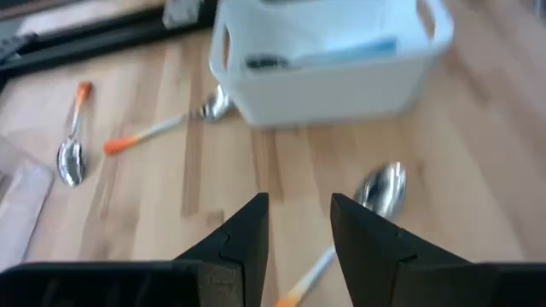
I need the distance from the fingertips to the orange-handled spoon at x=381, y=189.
131mm.

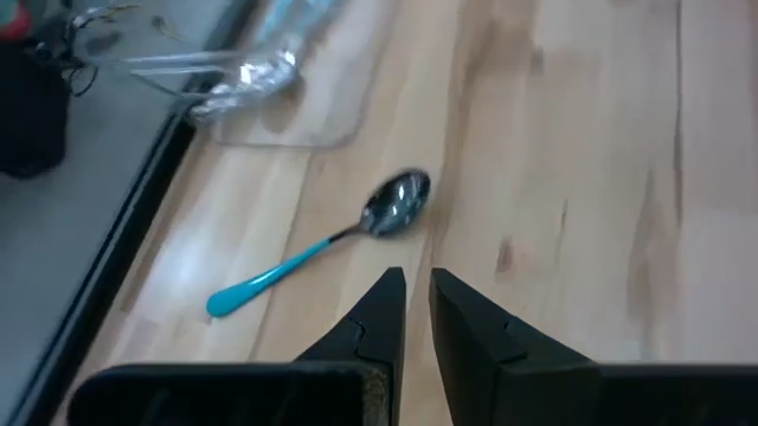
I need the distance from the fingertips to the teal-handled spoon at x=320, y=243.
148mm.

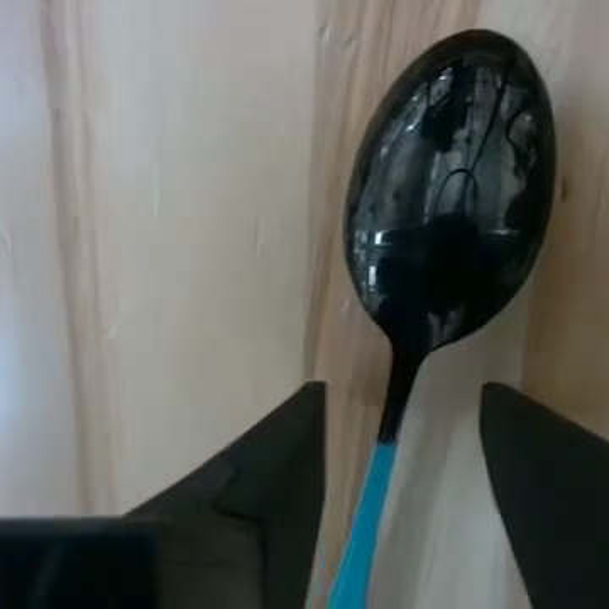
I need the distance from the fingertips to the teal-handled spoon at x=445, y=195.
45mm.

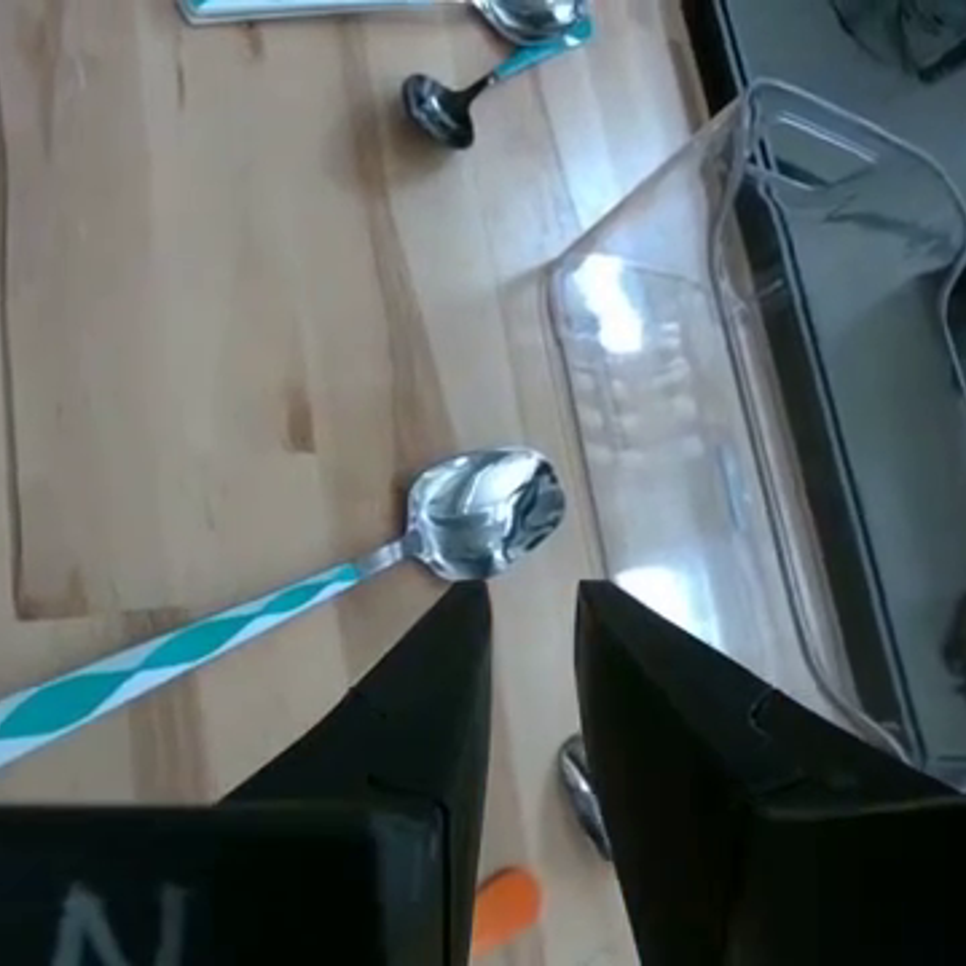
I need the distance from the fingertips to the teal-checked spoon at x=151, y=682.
141mm.

